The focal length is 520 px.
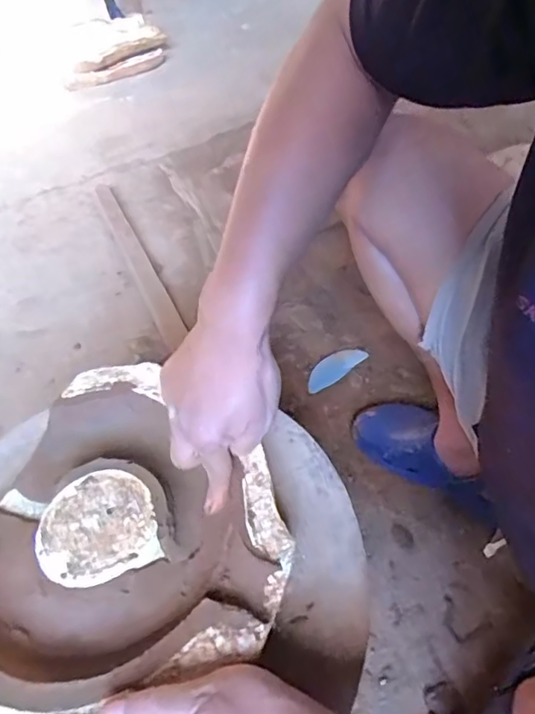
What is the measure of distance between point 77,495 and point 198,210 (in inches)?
36.65

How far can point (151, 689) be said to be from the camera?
0.357 meters

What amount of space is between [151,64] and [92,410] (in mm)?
1597

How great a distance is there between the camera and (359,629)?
431mm

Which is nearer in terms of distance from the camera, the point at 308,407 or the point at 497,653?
the point at 497,653

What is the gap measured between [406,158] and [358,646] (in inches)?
17.44

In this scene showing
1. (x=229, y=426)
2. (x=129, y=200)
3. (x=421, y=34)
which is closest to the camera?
(x=421, y=34)

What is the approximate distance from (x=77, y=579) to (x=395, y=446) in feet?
1.567

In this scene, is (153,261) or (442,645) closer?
(442,645)

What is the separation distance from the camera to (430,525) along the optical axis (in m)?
0.757

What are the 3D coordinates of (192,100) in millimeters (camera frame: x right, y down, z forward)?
(-241, -824, 1591)

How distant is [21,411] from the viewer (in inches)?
37.40

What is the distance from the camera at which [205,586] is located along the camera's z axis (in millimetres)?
429

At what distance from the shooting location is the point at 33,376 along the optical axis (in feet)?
3.222

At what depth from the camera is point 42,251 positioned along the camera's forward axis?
1240mm

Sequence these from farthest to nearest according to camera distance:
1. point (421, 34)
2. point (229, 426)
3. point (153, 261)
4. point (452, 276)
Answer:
point (153, 261) → point (452, 276) → point (229, 426) → point (421, 34)

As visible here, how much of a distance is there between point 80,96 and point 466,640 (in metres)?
1.732

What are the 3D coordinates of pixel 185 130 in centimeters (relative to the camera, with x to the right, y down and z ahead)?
(-24.0, -65.9, 144.8)

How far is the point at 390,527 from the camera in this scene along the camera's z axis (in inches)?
29.71

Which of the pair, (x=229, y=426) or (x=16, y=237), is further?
(x=16, y=237)

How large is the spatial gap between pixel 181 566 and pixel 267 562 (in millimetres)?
73

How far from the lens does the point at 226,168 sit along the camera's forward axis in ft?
4.248

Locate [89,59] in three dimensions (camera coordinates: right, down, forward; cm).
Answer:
(-56.8, -94.9, 157.0)
